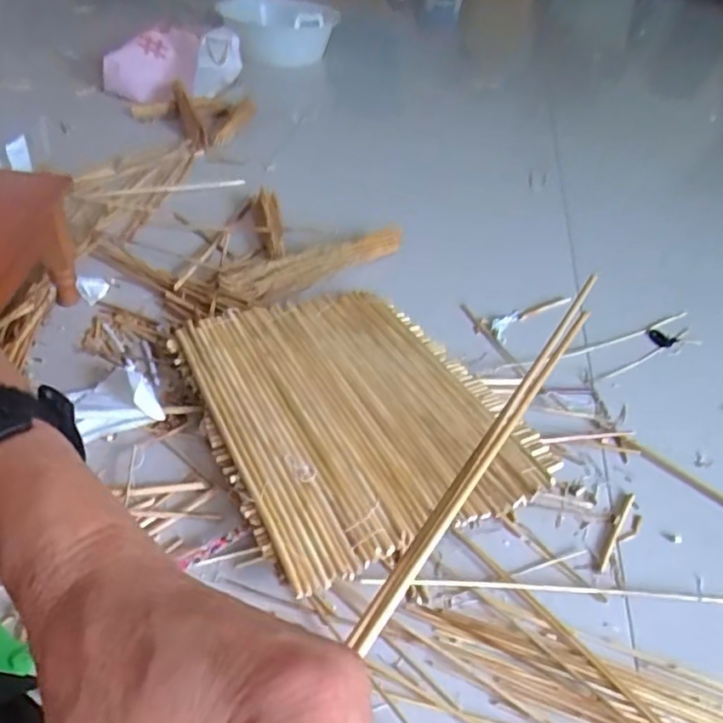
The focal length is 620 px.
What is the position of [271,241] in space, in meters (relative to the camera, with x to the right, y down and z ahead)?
(-0.165, -0.221, 1.132)

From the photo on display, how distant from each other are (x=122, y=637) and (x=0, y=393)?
0.120 metres

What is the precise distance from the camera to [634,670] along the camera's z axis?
701 mm

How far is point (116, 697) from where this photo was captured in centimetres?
15.5

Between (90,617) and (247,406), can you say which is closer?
(90,617)

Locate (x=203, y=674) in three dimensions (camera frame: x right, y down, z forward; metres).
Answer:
(-0.039, 0.077, 0.153)

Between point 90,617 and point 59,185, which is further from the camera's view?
point 59,185

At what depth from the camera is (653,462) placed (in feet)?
3.089

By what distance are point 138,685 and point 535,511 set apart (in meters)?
0.767

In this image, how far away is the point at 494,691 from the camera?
67.0 centimetres

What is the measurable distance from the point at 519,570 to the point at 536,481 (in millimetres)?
118

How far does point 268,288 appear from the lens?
3.471 feet

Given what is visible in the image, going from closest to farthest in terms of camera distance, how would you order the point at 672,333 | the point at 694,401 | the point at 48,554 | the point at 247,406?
the point at 48,554
the point at 247,406
the point at 694,401
the point at 672,333

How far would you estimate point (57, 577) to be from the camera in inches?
7.06

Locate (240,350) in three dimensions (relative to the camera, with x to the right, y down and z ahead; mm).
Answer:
(-186, -18, 944)

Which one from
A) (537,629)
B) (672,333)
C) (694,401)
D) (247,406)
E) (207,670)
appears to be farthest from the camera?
(672,333)

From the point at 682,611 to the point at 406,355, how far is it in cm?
51.3

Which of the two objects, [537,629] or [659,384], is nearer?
[537,629]

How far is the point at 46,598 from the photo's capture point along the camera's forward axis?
0.177m

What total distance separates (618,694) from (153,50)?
1.589m

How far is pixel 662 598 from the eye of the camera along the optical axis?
77.0 centimetres

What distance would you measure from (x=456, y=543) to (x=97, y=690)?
2.248 feet

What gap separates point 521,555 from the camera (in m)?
0.796
